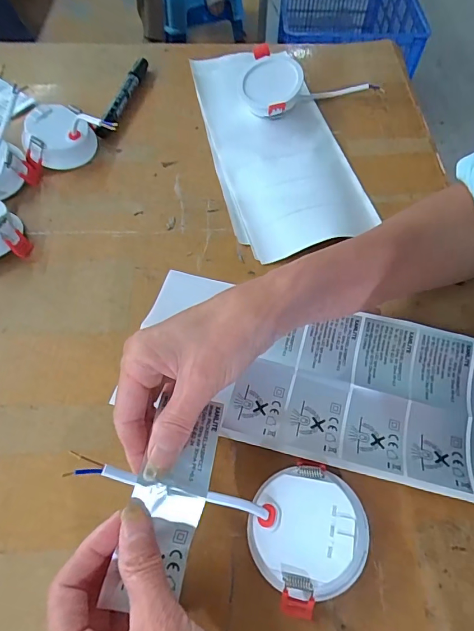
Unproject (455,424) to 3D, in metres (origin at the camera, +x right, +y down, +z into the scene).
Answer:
(0.155, 0.077, 0.291)

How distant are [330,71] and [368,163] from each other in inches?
7.45

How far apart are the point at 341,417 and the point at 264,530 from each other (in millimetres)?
96

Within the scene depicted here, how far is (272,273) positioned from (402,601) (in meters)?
0.21

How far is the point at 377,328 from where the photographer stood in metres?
0.33

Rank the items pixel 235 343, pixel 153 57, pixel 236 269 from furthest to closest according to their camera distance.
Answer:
pixel 153 57
pixel 236 269
pixel 235 343

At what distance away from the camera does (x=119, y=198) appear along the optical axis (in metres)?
0.41

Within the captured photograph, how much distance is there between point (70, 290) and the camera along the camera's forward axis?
0.36 meters

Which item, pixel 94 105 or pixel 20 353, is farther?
pixel 94 105

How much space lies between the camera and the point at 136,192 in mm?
416

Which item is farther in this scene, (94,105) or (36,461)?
(94,105)

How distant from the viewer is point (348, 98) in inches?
19.42

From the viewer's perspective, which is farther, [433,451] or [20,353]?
[20,353]

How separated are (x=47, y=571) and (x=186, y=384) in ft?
0.50

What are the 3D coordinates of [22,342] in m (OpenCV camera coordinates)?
(-0.169, 0.021, 0.325)

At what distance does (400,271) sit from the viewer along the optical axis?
287 millimetres

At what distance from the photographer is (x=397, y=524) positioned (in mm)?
264

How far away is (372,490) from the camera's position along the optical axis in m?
0.27

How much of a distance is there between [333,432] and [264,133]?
1.082ft

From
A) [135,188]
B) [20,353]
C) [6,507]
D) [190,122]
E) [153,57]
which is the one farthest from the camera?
[153,57]

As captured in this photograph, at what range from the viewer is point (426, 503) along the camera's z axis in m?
0.27

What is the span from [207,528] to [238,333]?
13.3 cm

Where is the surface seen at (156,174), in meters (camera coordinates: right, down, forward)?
(-0.085, -0.147, 0.430)
